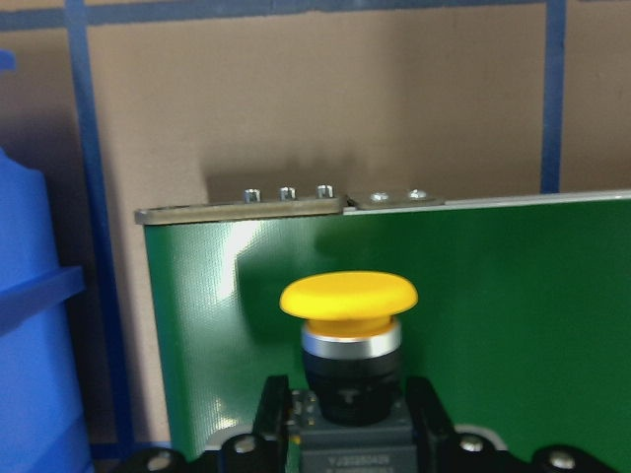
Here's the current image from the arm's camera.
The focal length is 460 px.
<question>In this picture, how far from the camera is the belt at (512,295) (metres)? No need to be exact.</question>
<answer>0.18</answer>
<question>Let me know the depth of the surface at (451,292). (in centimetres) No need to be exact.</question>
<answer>18</answer>
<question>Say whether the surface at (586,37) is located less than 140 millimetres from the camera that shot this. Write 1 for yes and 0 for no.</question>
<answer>0</answer>
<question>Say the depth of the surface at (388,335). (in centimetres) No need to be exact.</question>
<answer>14</answer>
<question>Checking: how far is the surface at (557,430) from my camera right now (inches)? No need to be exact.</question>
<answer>7</answer>
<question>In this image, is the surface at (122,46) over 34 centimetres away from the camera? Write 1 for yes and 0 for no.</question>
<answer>0</answer>
